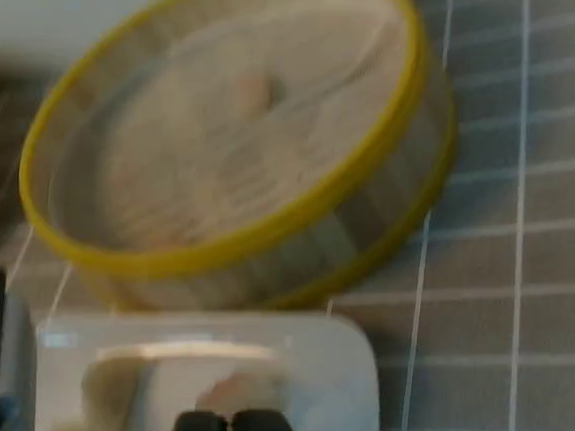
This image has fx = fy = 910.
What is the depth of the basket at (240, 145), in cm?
50.8
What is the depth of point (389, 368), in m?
0.45
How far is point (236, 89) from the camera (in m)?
0.59
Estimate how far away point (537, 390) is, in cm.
40.4
